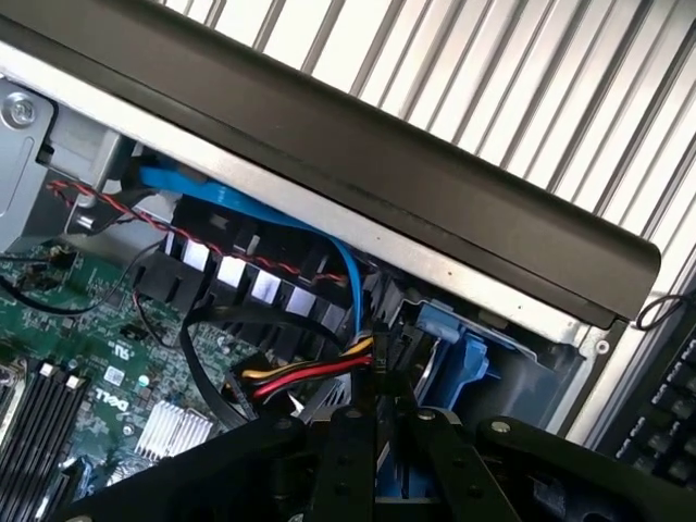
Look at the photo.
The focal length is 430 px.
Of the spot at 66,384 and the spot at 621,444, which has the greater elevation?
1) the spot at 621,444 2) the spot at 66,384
2)
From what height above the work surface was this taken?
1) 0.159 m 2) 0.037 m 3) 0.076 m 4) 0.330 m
4)
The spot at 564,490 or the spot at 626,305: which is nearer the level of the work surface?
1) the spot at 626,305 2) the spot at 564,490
1)
